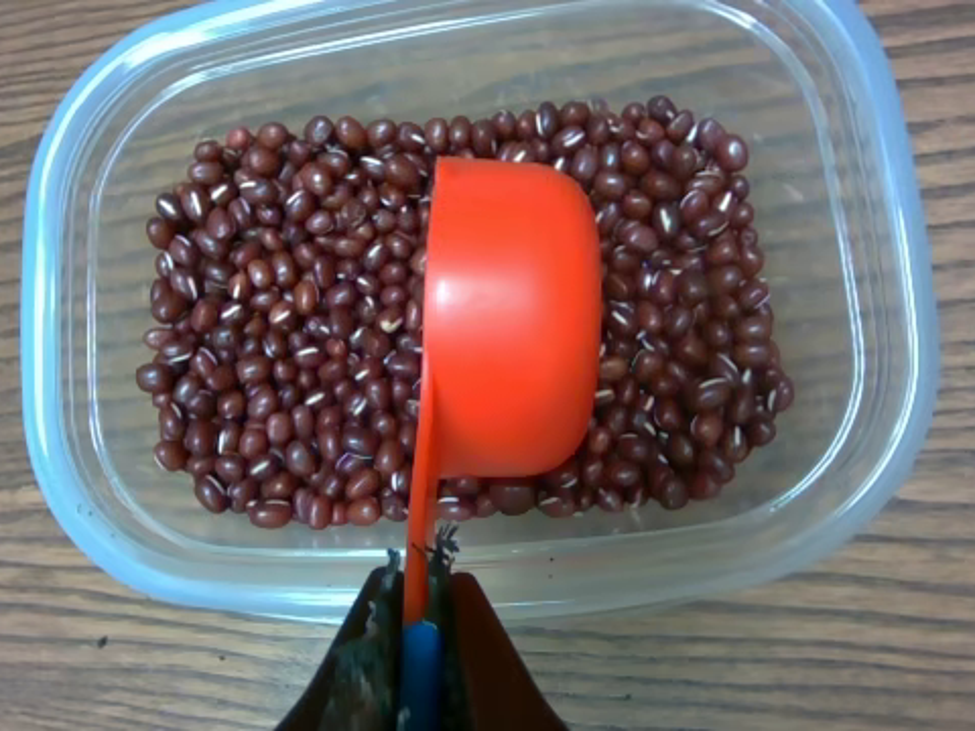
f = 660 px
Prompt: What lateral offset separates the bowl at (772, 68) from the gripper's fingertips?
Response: Looks like 3.5 in to the right.

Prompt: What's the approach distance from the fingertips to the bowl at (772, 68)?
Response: About 4.9 in.

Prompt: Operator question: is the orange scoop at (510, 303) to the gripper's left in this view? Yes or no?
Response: No.

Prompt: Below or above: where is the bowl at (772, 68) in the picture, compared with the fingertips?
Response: In the picture, the bowl at (772, 68) is above the fingertips.

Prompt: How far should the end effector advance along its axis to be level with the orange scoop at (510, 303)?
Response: Looks like 0.9 in.

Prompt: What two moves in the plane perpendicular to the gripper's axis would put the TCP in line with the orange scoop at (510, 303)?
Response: Move the gripper 0.4 in to the right and 1.5 in up.

